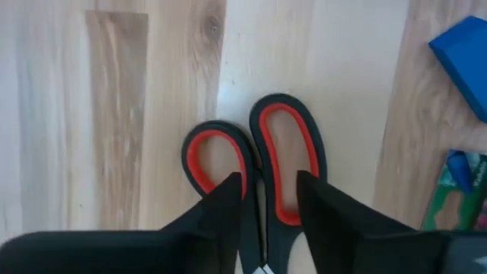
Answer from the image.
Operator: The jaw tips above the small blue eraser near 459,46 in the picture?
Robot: No.
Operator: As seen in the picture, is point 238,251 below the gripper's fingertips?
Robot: Yes.
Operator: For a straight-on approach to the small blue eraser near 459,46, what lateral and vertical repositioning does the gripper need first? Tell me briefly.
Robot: Adjust 8.6 centimetres right and 5.7 centimetres up.
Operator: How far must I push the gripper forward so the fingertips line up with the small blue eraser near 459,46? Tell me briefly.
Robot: 2.2 centimetres or so.
